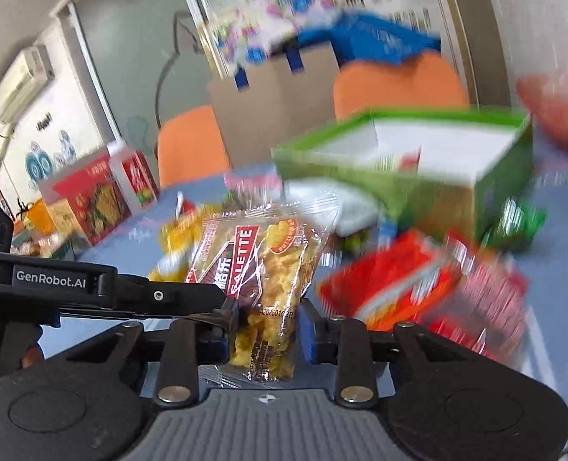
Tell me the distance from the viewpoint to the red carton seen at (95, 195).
515 mm.
